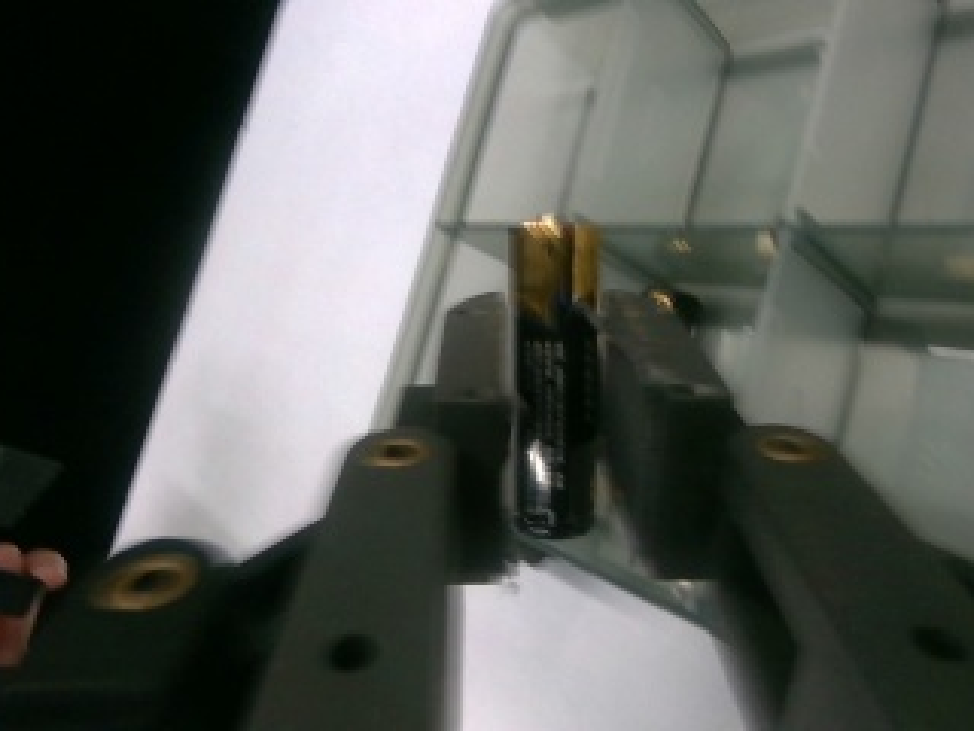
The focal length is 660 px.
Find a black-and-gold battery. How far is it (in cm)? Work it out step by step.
Position in the image: (552, 412)
Edge pixels: (551, 217), (559, 537)
Apparent size = √((559 - 551)² + (537 - 217)²) = 320 px
True size ≈ 4.7 cm
Distance from the camera = focal length · true size / apparent size = 660 · 4.7 / 320 = 9.7 cm
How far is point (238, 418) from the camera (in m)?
0.337
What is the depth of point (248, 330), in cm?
35.5
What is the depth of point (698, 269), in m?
0.144
